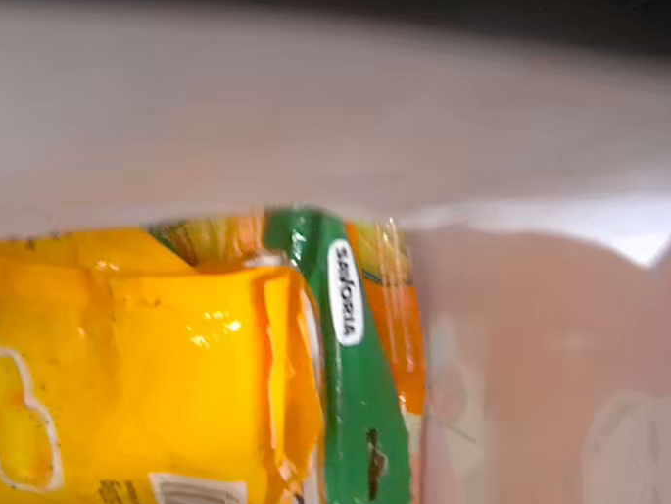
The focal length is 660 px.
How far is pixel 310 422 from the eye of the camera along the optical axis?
0.164 metres

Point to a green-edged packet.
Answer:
(361,475)

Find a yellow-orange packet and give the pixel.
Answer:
[134, 452]

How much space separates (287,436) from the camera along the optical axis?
0.162m

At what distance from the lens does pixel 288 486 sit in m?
0.165

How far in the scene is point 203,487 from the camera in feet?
0.537

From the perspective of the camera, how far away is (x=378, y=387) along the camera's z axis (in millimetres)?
187

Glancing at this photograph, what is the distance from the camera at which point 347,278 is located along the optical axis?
17.4cm

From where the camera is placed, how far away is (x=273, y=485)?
16.4 centimetres
